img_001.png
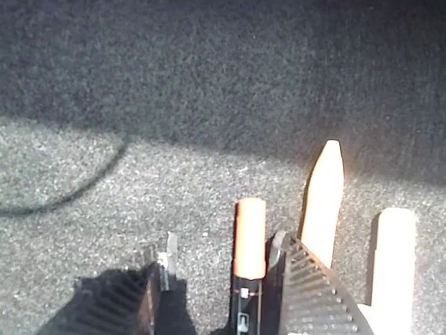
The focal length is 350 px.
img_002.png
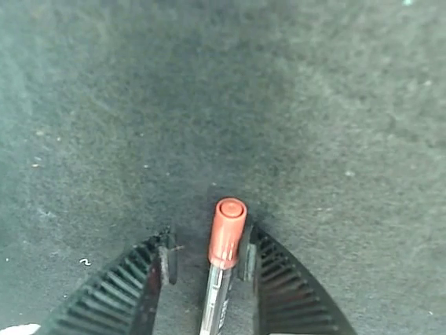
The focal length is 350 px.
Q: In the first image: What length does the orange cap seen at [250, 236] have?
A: 0.028 m
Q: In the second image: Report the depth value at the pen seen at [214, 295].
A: 0.143 m
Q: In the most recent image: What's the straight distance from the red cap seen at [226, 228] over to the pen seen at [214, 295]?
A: 0.038 m
